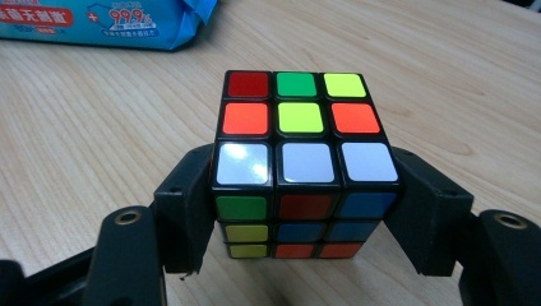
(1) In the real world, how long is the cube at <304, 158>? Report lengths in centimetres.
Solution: 7.4 cm
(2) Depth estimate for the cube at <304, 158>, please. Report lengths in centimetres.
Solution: 7.5 cm
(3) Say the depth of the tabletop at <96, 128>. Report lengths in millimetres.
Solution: 162 mm
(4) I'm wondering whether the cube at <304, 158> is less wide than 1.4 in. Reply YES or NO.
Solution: NO
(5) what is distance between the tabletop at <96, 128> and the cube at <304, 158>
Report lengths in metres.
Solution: 0.143 m
